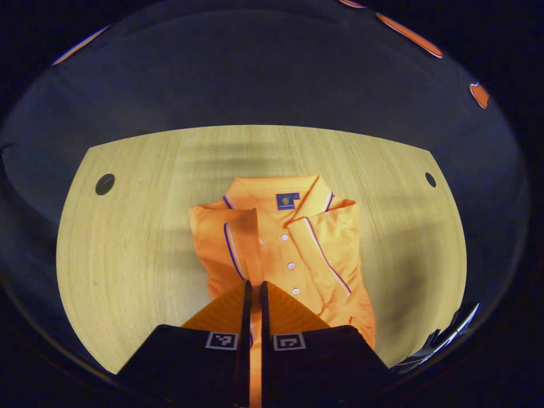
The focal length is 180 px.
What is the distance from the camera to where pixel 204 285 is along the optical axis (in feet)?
0.74

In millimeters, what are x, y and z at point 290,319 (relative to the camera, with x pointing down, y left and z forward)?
(77, -13, 86)

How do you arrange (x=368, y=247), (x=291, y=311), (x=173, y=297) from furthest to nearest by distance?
(x=368, y=247) > (x=173, y=297) > (x=291, y=311)

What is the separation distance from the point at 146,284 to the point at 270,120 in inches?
16.90

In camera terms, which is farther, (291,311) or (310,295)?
(310,295)

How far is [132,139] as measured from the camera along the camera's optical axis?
0.33 metres

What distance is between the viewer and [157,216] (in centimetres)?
26.2

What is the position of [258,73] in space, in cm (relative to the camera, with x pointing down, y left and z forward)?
(-25.5, 1.6, 23.3)

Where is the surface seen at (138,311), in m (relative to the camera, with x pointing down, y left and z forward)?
(0.205, 0.217, 0.186)

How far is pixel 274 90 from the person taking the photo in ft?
0.90

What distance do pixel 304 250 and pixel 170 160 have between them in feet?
1.02

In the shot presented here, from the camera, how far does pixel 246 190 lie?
0.948 feet

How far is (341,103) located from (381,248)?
326 millimetres

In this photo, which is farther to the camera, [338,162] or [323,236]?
[338,162]

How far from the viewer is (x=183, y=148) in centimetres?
32.8

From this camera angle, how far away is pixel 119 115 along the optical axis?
24.0 cm

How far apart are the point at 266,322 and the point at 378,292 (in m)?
0.27

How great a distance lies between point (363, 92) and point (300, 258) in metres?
0.37

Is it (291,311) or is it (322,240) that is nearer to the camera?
(291,311)

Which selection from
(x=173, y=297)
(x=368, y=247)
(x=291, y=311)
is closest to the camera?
(x=291, y=311)

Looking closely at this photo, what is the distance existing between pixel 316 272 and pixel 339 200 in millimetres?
142

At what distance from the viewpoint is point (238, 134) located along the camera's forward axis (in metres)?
0.35

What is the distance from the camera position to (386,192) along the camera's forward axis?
0.33 metres
